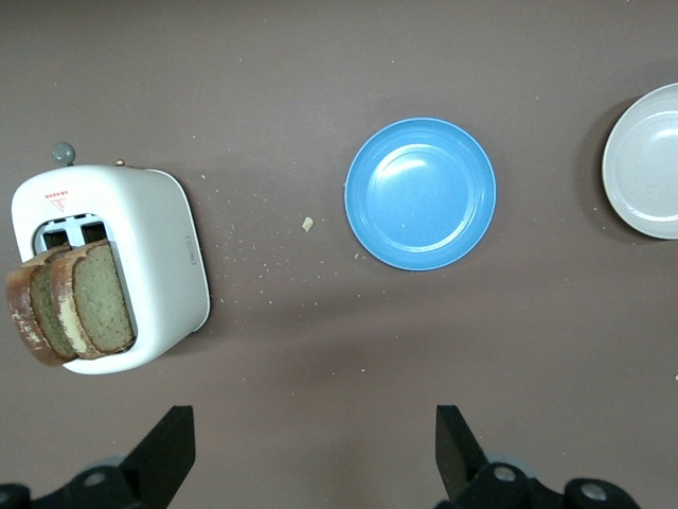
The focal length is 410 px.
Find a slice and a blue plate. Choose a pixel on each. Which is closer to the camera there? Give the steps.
Slice: pixel (90, 306), depth ≈ 37.7 cm
Blue plate: pixel (420, 198), depth ≈ 55.4 cm
Compare the depths: 37.7 < 55.4
Answer: slice
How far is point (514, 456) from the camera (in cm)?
61.0
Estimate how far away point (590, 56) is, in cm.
53.2
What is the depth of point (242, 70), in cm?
54.5
